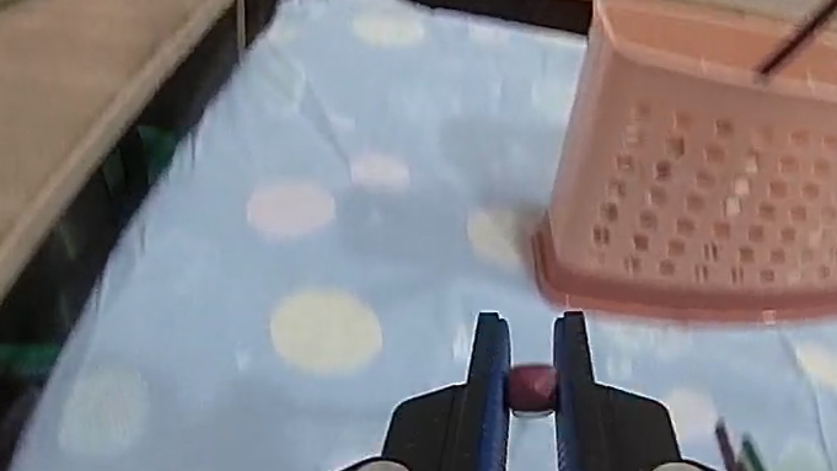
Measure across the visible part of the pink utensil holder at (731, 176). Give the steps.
True size ≈ 16.4 cm
Edges: (709, 324), (744, 14)
Size in the image = √((744 − 709)² + (324 − 14)²) = 312 px
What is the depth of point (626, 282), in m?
0.38
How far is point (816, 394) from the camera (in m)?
0.35
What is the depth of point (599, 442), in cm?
8.6
